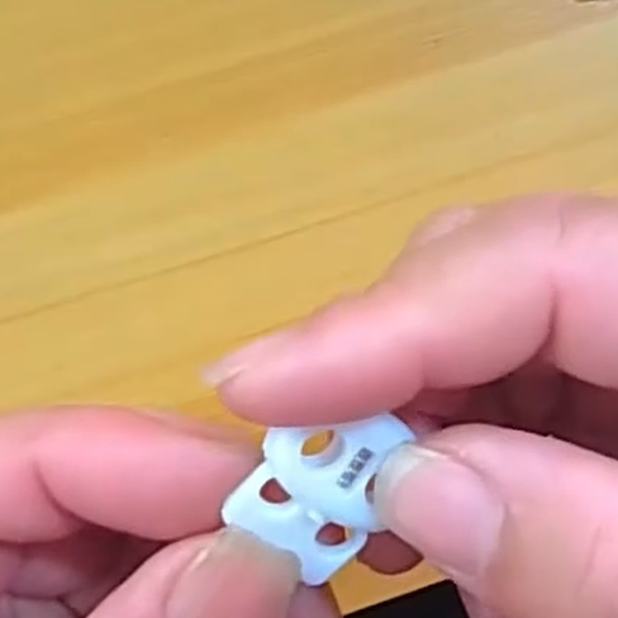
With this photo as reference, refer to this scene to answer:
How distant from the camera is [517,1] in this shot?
20.4 centimetres

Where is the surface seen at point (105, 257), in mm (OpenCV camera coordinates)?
(-46, -12, 208)

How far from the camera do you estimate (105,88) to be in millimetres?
204

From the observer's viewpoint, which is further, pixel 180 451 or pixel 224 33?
pixel 224 33

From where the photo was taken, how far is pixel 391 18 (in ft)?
0.67

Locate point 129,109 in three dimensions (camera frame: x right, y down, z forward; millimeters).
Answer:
(-40, -46, 205)

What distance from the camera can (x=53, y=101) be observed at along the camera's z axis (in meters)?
0.20

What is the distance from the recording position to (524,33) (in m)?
0.20

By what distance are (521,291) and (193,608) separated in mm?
55

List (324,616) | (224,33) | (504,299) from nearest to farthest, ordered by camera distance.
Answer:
(504,299), (324,616), (224,33)

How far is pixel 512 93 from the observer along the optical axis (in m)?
0.21

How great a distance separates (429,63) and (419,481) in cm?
12.7

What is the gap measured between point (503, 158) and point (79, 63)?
100mm

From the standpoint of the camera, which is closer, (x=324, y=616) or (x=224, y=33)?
(x=324, y=616)

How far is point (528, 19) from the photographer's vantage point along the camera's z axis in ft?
0.67

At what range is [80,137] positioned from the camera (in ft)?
0.67

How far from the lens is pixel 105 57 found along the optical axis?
20.4 cm

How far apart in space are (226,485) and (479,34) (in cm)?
13.7

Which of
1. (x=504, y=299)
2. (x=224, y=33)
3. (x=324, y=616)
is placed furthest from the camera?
(x=224, y=33)

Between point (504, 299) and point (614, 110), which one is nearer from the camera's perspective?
point (504, 299)

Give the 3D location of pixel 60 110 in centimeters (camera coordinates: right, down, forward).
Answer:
(-5.6, -4.5, 20.5)
